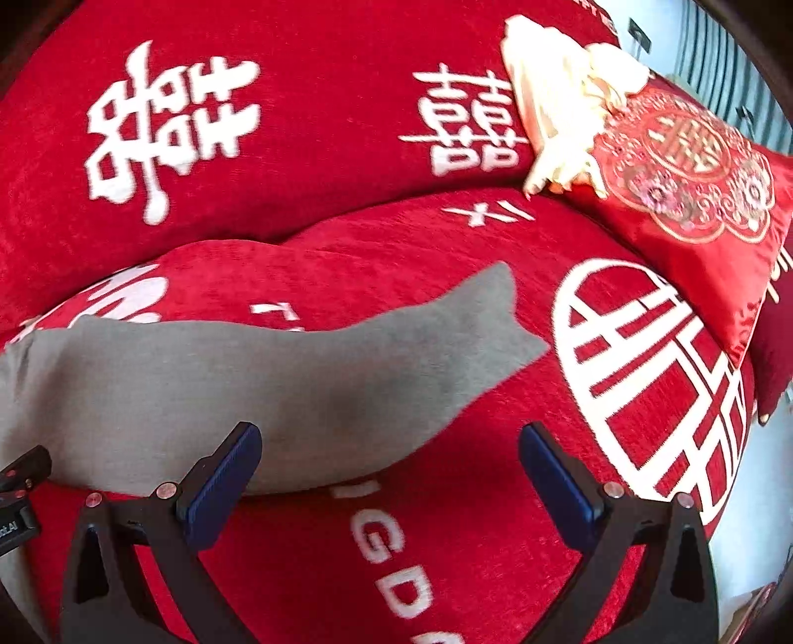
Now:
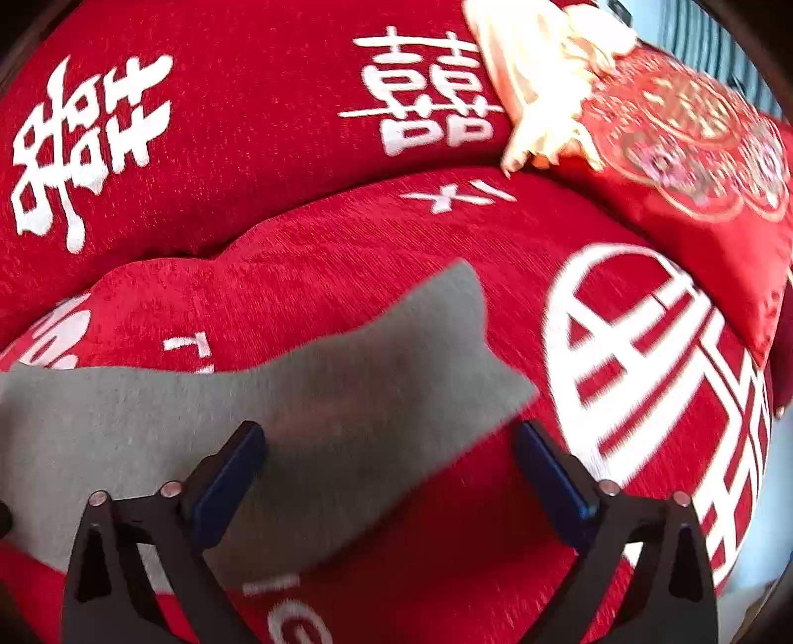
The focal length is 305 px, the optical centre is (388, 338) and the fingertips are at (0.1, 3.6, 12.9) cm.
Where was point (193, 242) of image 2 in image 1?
[263, 229]
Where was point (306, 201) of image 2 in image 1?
[365, 206]
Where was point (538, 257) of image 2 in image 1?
[550, 265]
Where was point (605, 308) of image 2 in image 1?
[598, 304]
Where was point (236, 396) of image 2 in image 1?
[327, 348]
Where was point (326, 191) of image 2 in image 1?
[382, 199]
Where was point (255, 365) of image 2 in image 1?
[341, 327]
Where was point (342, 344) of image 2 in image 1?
[414, 313]
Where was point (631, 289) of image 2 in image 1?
[620, 292]
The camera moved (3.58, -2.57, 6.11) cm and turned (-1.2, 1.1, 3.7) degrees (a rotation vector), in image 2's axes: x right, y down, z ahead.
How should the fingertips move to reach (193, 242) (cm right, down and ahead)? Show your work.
Same point in image 1: (263, 229)
Lens distortion: too large to triangulate
Depth by eye ~ 22.7 cm
Right of the camera ~ -17.9 cm
Down from the camera ~ -8.7 cm
Offset = (right, down, depth) - fingertips = (-17.9, -8.7, 22.7) - (0.1, 3.6, 12.9) = (-18.0, -12.3, 9.8) cm
Would the fingertips close on that exact spot? no
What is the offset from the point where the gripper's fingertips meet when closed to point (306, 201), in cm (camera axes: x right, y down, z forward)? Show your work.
Same point in image 1: (365, 206)
Lens distortion: too large to triangulate
Depth by eye ~ 26.1 cm
Right of the camera ~ -7.8 cm
Down from the camera ~ -13.0 cm
Offset = (right, down, depth) - fingertips = (-7.8, -13.0, 26.1) - (0.1, 3.6, 12.9) = (-7.9, -16.6, 13.2) cm
Would the fingertips close on that exact spot? no
